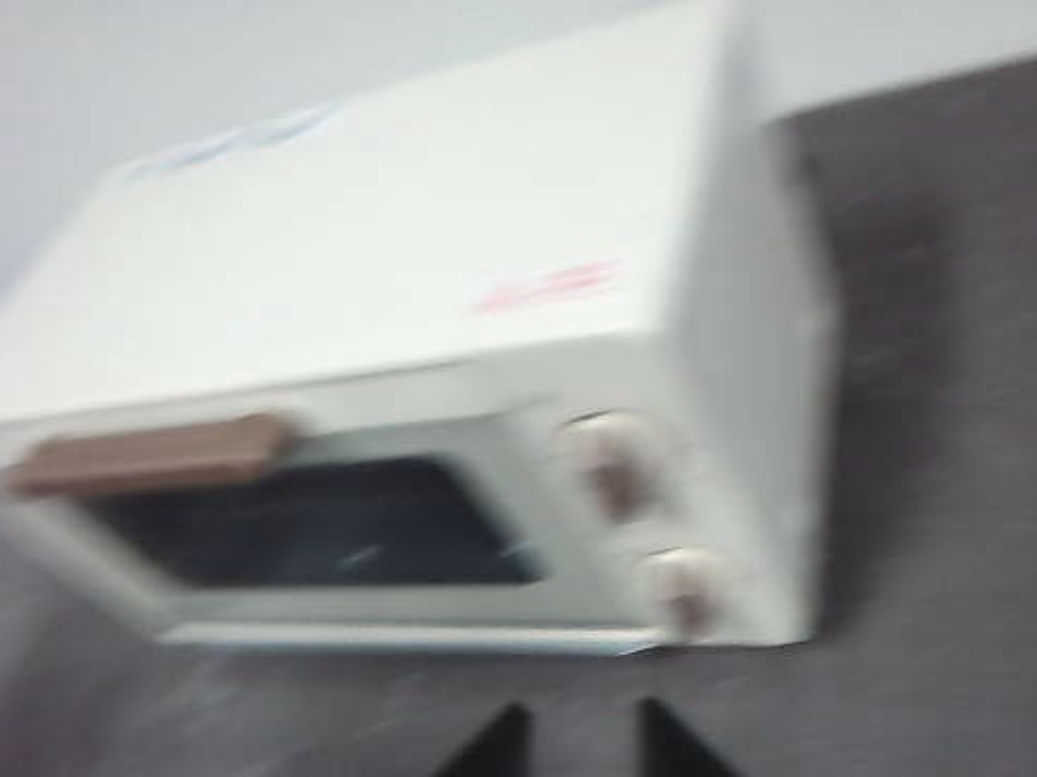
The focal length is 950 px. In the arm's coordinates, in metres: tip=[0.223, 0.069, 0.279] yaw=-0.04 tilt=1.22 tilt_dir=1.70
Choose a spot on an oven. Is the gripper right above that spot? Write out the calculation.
Oven: pixel (438, 455)
Going straight down, the gripper lands: below the picture
Error right in the picture ≈ -0.092 m
Error up in the picture ≈ 0.185 m
Picture right, in the arm's axes = (cos(yaw), sin(yaw)) = (cos(-0.04), sin(-0.04)) = (0.999, -0.040)
Picture up, in the arm's axes = (-sin(yaw), cos(yaw)) = (0.040, 0.999)
Move = error right × picture right + error up × picture up = -0.092 × (0.999, -0.040) + 0.185 × (0.040, 0.999) = (-0.085, 0.188) m
New position = tip + move = (0.223, 0.069) + (-0.085, 0.188) = (0.138, 0.257) m
Distance to move = √((-0.085)² + 0.188²) = 0.206 m
Lined up (within 0.02 m)? 0.206 ≥ 0.02, so no
